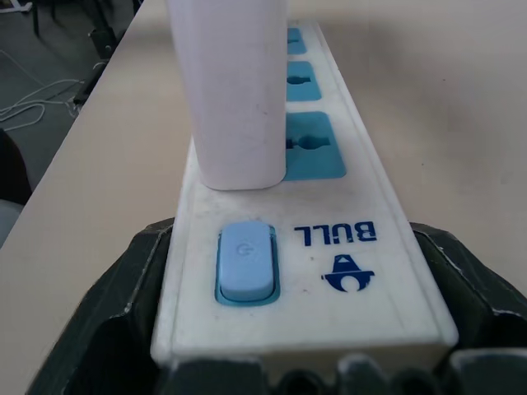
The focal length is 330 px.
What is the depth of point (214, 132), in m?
0.074
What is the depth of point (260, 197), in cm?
8.1
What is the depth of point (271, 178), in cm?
8.2
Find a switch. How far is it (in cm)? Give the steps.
Position in the image: (245, 277)
Edges: (219, 262), (272, 260)
Span in the image = sqrt((272 - 219)**2 + (262 - 260)**2) = 53 px
Physical span ~ 1.1 cm
Distance from the camera = focal length * physical span / span in the image = 330 * 1.1 / 53 = 6.8 cm
